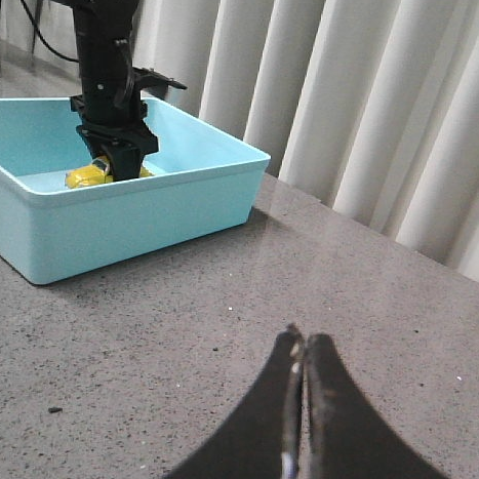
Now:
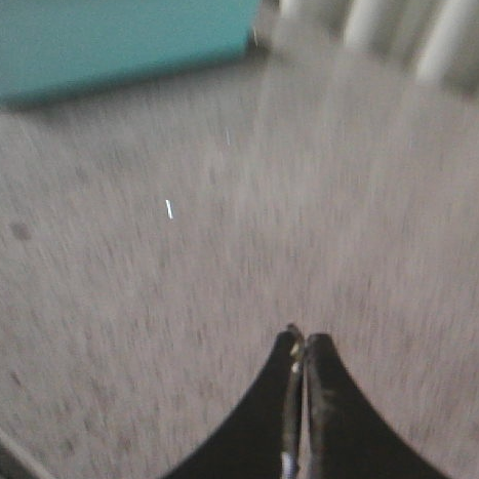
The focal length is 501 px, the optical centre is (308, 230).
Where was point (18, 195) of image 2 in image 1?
[53, 372]
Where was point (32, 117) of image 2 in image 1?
[67, 295]
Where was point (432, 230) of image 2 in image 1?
[406, 397]
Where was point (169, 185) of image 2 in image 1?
[179, 357]
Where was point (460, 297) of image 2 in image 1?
hidden
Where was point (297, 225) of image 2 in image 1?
hidden
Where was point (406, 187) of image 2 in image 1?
[384, 353]
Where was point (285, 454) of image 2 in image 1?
on the gripper
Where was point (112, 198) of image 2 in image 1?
[130, 372]
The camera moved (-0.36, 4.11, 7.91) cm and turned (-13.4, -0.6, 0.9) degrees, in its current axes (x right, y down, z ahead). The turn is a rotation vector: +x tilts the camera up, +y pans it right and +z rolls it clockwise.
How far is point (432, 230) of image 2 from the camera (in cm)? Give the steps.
In image 1: (406, 397)
Lens distortion: small
Corrected for the turn = (406, 397) rotated by (13.4, 0.6, -0.9) degrees = (408, 273)
Shift in y = 273 − 230 = 43 px
Pixels from centre = 273 − 230 = 43 px
Depth = (focal length × move down − pixels from centre × move ahead) / shift = (501 × 4.11 − 43 × 7.91) / 43 = (2059.11 − 340.13) / 43 = 1718.98 / 43 = 40.0 cm
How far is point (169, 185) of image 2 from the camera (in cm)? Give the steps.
In image 1: (179, 357)
Lens distortion: small
Corrected for the turn = (179, 357) rotated by (13.4, 0.6, -0.9) degrees = (190, 239)
Shift in y = 239 − 185 = 54 px
Pixels from centre = 239 − 230 = 9 px
Depth = (focal length × move down − pixels from centre × move ahead) / shift = (501 × 4.11 − 9 × 7.91) / 54 = (2059.11 − 71.19) / 54 = 1987.92 / 54 = 36.8 cm
